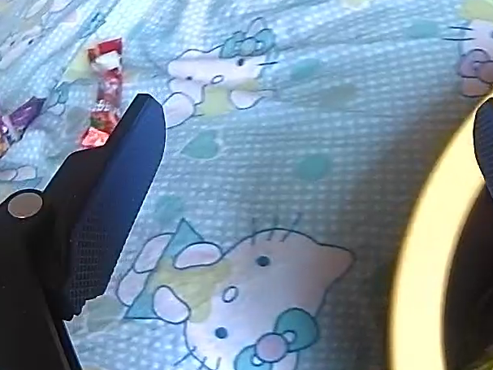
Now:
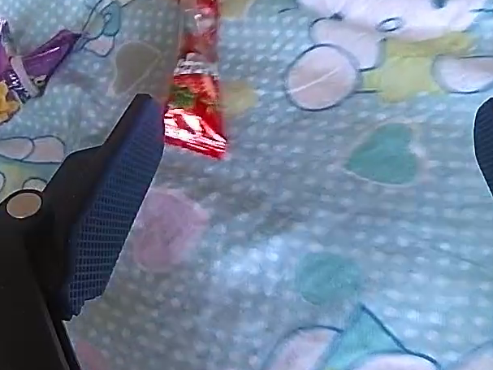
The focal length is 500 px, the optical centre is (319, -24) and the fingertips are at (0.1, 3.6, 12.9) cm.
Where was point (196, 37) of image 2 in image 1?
[107, 94]
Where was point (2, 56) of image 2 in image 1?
out of view
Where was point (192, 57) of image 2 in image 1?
[102, 102]
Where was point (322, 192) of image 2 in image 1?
[168, 166]
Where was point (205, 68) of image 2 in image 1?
[111, 109]
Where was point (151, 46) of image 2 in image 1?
[86, 107]
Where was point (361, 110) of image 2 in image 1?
[193, 124]
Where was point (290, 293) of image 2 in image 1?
[150, 219]
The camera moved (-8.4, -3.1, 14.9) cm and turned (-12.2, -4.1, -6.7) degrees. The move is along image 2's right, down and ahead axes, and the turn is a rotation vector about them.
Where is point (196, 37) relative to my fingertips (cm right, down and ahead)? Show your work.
Same point in image 1: (107, 94)
Lens distortion: too large to triangulate
Depth by eye ≈ 20.1 cm
Right of the camera ≈ -5.1 cm
Down from the camera ≈ 2.5 cm
Offset = (right, down, depth) - fingertips = (-5.1, 2.5, 20.1) - (0.1, 3.6, 12.9) = (-5.2, -1.1, 7.2) cm
Would the fingertips close on that exact spot? no
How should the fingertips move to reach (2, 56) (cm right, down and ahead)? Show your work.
Same point in image 1: out of view, so can't triangulate
Depth by eye ≈ 21.7 cm
Right of the camera ≈ -16.3 cm
Down from the camera ≈ 4.1 cm
Offset = (right, down, depth) - fingertips = (-16.3, 4.1, 21.7) - (0.1, 3.6, 12.9) = (-16.4, 0.5, 8.8) cm
Would the fingertips close on that exact spot? no
